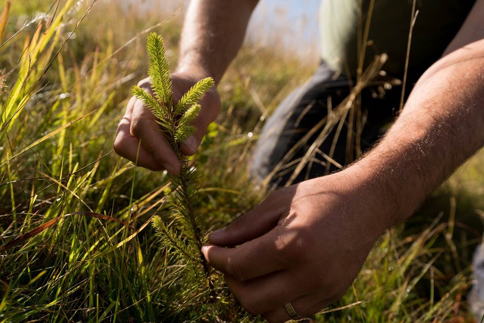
(1) Tell me how far into the scene the conifer seedling at column 176, row 137 sits, measured from the camera. (in cm) Answer in JSON.
Solution: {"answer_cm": 41.3}
